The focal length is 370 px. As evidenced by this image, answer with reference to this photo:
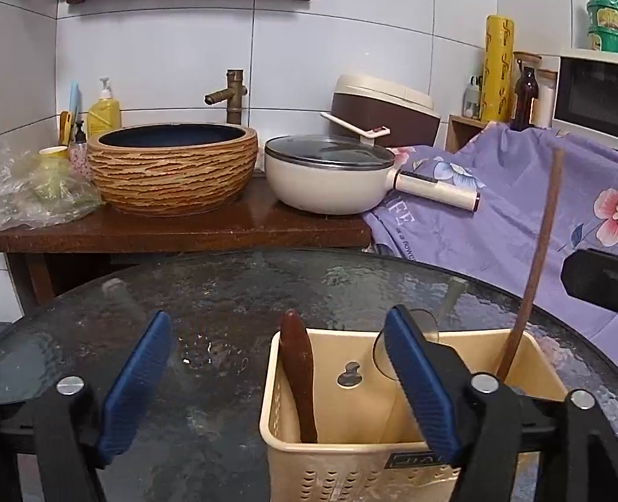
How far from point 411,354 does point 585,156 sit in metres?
0.897

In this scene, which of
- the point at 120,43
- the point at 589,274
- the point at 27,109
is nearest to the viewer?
the point at 589,274

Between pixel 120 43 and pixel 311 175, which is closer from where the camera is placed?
pixel 311 175

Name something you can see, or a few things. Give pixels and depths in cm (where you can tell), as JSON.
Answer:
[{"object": "beige perforated utensil basket", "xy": [359, 489], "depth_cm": 13.8}, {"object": "white pan", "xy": [323, 177], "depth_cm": 68.1}, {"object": "woven basin", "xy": [172, 165], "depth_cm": 60.8}, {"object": "dark wooden spoon", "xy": [299, 387], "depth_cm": 18.3}, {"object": "long brown chopstick", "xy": [539, 256], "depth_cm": 18.0}, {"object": "round glass table", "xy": [190, 309]}]

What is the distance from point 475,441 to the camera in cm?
6.4

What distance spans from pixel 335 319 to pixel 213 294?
0.165 meters

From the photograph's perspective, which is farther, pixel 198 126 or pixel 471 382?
pixel 198 126

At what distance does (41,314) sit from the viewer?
377mm

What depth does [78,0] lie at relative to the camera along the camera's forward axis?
700 mm

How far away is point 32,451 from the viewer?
0.192ft

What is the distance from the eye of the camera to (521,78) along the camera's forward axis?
0.856m

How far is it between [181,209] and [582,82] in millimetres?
1051

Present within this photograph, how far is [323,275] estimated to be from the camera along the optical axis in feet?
1.812

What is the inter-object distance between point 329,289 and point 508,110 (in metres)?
0.913

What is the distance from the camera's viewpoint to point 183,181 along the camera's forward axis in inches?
25.00

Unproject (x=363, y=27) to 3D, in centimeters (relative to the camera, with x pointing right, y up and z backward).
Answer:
(18.0, 67.7, -97.0)

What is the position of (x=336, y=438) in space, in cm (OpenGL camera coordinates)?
(1.9, -12.0, -21.3)

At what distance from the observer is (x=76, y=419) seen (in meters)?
0.065
